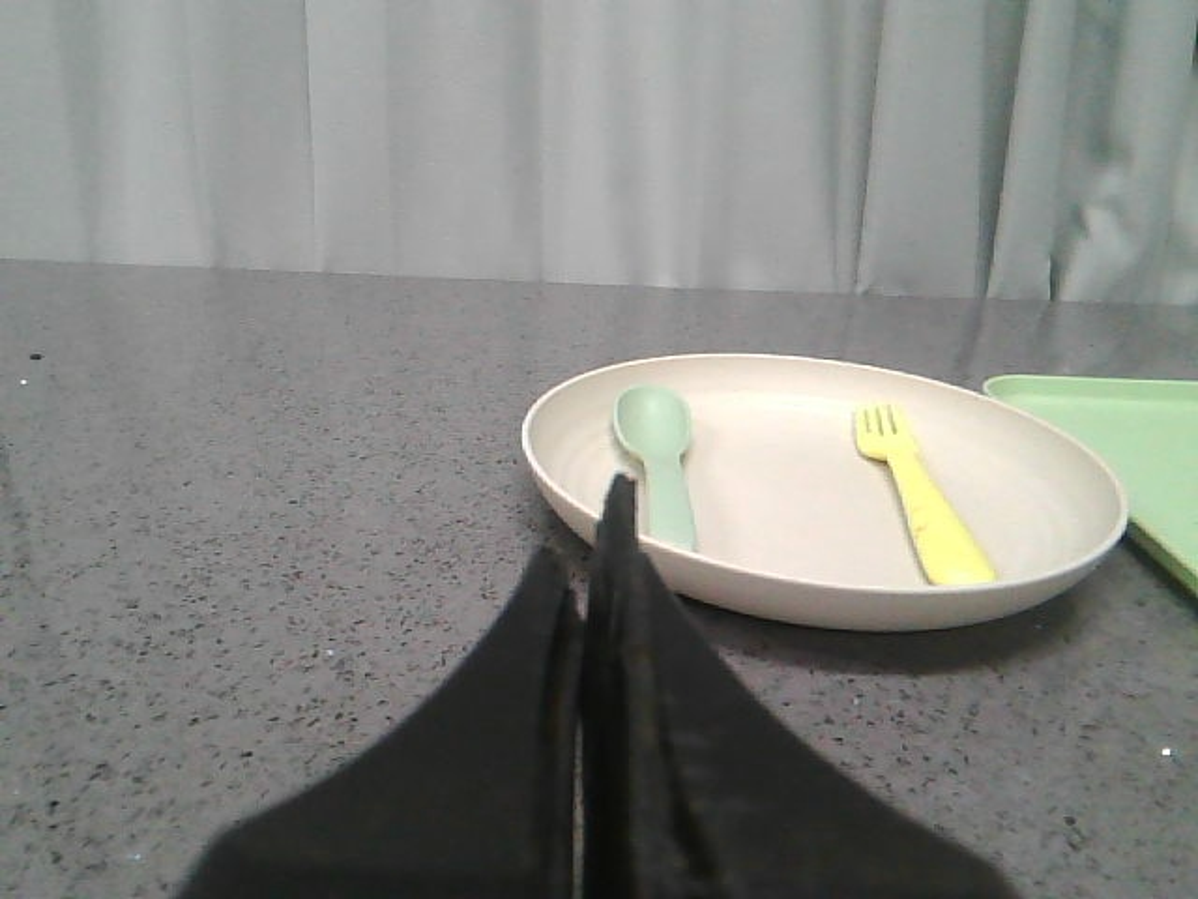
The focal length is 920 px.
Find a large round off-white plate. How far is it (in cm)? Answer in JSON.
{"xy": [564, 463], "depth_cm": 37.5}
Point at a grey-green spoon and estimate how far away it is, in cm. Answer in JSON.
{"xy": [656, 456], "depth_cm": 38.3}
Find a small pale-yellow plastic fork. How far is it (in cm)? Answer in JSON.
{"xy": [921, 491], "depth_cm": 35.9}
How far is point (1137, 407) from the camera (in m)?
0.500
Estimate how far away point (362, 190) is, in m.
0.723
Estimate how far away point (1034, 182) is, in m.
0.728
